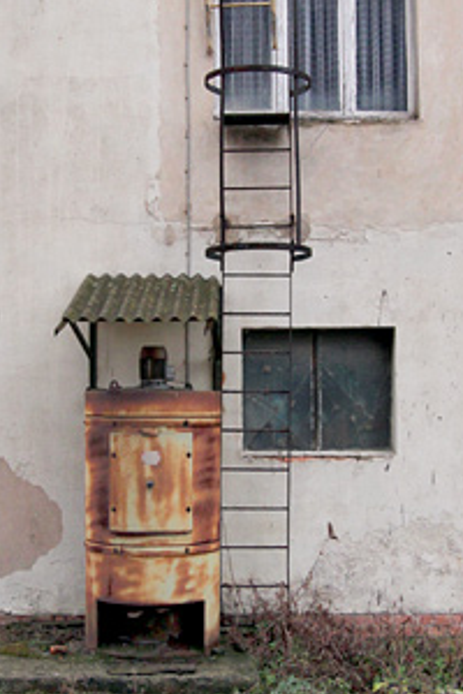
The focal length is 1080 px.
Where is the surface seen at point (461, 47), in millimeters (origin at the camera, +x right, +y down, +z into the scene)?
(1671, -2177, 7807)

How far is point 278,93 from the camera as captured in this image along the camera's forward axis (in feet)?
26.1

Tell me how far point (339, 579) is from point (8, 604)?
2.34 meters

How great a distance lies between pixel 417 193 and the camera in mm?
7731

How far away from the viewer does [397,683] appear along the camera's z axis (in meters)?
6.51

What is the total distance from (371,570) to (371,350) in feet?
5.12

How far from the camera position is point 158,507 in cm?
675

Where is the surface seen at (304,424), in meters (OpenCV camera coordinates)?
(0.52, 0.56, 7.74)

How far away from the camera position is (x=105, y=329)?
25.1 feet

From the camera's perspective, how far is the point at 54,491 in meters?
7.61

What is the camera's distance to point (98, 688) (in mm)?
6429

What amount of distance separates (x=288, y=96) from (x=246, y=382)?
215 cm

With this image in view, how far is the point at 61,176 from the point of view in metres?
7.76

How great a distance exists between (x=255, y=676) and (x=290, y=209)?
321 cm

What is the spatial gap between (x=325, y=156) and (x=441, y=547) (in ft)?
9.51

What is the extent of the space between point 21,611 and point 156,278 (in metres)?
2.53

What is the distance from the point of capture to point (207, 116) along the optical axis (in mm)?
7762

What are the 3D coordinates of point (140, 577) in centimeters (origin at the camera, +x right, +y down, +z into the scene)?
(-57, 144, 672)
